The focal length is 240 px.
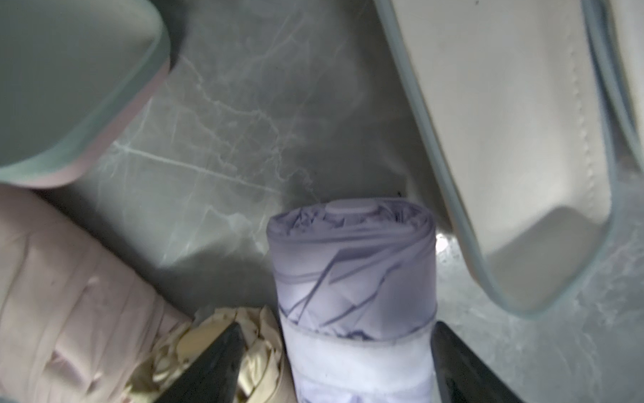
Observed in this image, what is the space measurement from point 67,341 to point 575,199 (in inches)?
9.01

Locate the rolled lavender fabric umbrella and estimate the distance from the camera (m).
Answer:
(350, 272), 0.088 m

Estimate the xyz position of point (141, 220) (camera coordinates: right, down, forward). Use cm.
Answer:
(-9.8, 0.9, 13.4)

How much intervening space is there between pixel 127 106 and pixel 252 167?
0.165 feet

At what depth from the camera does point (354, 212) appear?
97mm

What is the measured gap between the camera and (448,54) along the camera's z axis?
0.097 meters

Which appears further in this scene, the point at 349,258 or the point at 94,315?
the point at 94,315

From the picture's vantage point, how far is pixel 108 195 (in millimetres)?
132

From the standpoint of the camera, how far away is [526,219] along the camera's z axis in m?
0.107

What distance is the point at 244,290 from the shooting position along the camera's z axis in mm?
140

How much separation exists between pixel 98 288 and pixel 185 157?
0.234 ft

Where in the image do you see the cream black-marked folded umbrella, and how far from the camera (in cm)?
(261, 365), 10.9 cm

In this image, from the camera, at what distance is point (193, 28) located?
0.106 meters

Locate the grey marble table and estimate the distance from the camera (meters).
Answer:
(217, 138), 0.118 meters

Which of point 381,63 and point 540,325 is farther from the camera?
point 540,325

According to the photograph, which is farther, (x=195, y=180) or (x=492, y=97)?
(x=195, y=180)

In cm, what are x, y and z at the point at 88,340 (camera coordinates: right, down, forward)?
(-10.4, 5.7, 11.2)

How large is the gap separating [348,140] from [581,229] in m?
0.107

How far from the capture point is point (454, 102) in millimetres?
101

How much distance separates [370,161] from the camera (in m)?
0.114
